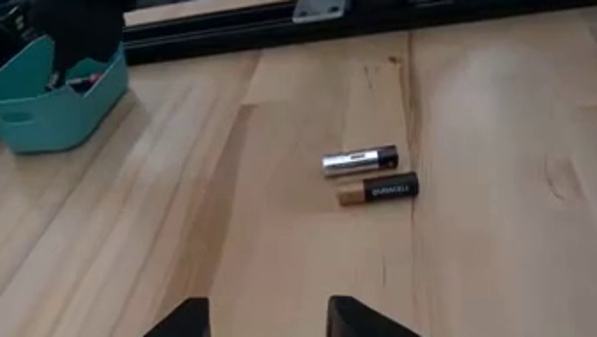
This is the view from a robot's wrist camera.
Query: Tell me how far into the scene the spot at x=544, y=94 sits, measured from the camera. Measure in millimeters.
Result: 440
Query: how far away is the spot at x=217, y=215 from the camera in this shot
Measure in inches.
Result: 15.0
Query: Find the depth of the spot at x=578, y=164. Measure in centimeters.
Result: 37.2
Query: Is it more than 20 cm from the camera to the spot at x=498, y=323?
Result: yes
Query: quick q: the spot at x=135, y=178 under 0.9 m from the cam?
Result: yes
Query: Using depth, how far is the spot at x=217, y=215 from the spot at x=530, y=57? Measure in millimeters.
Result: 283
